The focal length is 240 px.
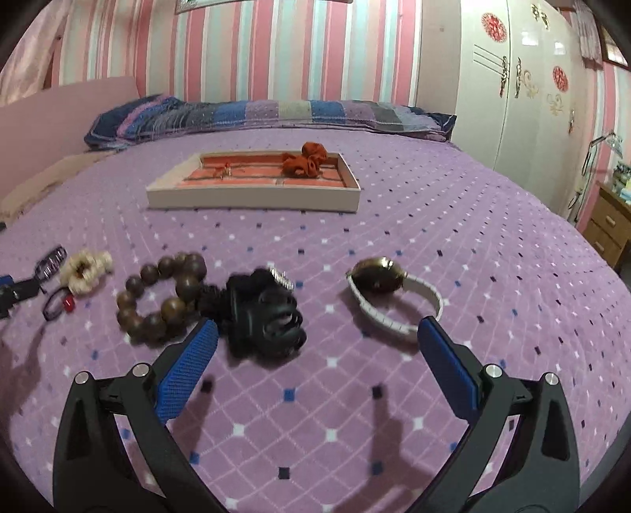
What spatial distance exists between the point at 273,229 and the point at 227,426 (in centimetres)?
22.2

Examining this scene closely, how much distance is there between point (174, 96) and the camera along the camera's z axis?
4.652ft

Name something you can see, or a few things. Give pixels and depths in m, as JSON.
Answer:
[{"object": "orange scrunchie", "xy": [305, 159], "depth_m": 0.449}, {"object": "jewelry tray", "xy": [252, 199], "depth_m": 0.330}]

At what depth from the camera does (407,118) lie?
1.170 meters

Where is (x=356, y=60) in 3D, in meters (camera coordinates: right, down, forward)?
(0.304, -1.400, 1.368)

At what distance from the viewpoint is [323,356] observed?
0.509 ft

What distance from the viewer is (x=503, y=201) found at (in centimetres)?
45.9

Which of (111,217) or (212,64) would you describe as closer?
(111,217)

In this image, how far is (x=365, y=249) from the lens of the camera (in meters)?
0.267

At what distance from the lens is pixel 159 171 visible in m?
0.506

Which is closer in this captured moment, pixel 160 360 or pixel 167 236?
pixel 160 360

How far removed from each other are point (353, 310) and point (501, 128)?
1.674m

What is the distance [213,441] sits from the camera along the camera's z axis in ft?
0.332

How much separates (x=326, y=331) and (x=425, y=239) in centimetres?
18.8

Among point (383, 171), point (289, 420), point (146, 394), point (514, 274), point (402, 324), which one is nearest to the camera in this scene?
point (146, 394)

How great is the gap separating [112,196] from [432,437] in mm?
633

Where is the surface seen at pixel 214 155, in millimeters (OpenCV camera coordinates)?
(-237, -227, 509)

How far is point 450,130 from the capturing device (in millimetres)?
1118
